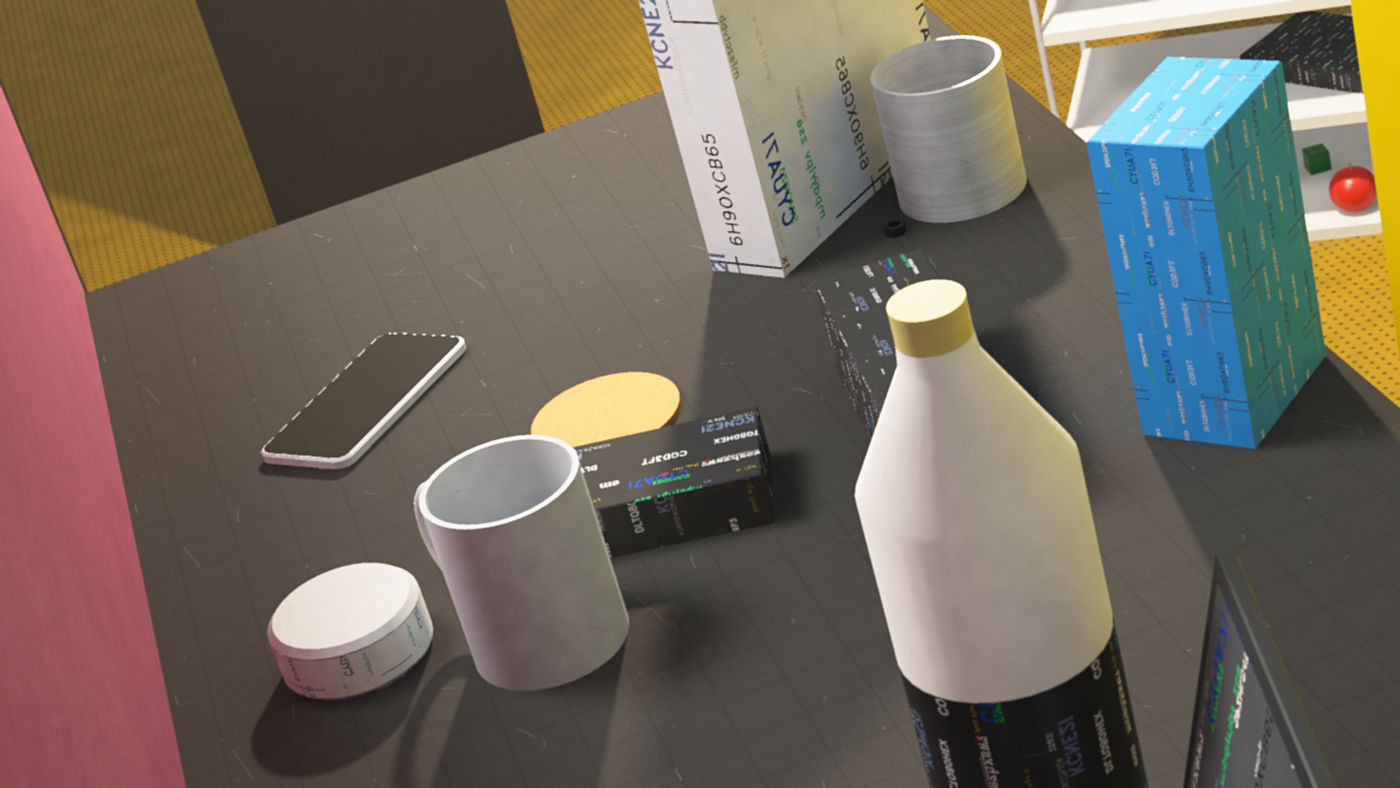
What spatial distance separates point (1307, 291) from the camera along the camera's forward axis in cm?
147.4

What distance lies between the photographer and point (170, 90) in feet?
16.329

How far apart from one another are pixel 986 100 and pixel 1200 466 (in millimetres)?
366

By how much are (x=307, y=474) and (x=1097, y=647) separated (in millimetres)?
730

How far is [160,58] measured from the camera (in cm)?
513.9

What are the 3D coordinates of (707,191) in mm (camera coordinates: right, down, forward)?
(5, -129, 1738)

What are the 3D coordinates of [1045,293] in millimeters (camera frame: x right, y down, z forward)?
(209, -61, 1642)

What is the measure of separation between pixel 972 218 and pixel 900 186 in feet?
0.173

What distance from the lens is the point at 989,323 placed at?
1627mm

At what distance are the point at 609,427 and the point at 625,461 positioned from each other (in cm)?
10.0

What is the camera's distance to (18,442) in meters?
1.232

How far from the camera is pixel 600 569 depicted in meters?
1.409

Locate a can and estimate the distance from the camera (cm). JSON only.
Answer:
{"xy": [350, 632], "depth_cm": 144.0}

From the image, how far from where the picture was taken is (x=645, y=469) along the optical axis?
1.513 metres

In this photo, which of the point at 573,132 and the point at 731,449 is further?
the point at 573,132

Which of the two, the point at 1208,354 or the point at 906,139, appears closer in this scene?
the point at 1208,354

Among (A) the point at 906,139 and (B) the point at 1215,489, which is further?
(A) the point at 906,139

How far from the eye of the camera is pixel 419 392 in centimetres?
172.1

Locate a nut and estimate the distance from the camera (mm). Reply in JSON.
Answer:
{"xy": [895, 228], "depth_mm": 1748}
